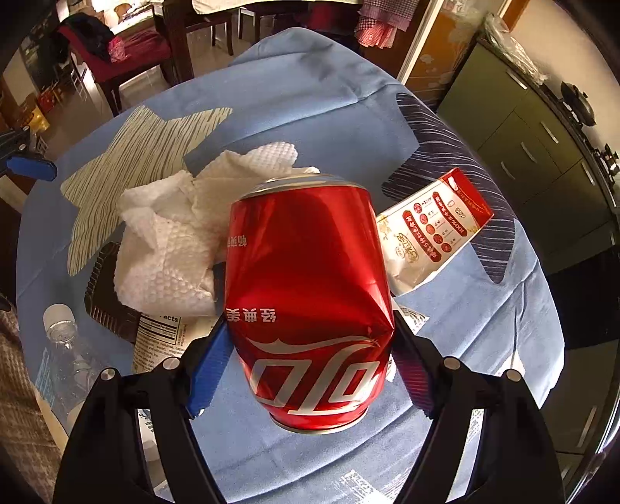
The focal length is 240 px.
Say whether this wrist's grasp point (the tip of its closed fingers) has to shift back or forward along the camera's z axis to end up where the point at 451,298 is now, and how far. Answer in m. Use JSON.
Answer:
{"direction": "forward", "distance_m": 0.038}

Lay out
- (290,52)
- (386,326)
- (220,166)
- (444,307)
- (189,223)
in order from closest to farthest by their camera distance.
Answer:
(386,326) → (189,223) → (220,166) → (444,307) → (290,52)

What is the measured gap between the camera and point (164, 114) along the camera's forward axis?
0.206 m

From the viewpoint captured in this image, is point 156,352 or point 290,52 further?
point 290,52

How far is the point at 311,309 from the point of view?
0.088 metres

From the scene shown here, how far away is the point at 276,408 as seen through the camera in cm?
8.5

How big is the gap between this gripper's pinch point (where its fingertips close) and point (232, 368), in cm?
6.3

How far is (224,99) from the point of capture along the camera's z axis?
218mm

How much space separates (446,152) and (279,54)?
0.918ft

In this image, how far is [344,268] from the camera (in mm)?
89

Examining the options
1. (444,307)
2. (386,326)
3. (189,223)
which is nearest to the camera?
(386,326)

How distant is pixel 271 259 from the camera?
0.091m

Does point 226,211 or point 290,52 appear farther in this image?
point 290,52

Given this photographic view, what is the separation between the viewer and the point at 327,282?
8.9 centimetres

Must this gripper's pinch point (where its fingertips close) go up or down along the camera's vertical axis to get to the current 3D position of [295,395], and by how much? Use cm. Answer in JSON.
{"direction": "down", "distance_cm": 1.9}

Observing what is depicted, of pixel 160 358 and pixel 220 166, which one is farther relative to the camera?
pixel 220 166

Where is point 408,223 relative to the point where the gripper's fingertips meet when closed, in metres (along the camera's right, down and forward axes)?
(0.066, -0.058, 0.018)

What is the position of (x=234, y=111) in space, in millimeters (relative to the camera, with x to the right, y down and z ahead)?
(-76, -151, 211)

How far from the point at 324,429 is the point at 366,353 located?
4.1cm

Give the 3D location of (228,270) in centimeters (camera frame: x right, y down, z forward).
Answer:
(-3.3, 0.6, 9.8)

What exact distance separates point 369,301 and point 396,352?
3.0 centimetres

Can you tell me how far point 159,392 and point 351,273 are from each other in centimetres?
8.0

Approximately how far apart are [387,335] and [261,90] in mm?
275

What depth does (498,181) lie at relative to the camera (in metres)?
1.166

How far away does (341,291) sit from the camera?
0.289 ft

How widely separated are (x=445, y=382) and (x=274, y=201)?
9.2 centimetres

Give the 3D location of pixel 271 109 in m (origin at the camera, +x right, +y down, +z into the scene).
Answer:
(-0.037, -0.152, 0.215)
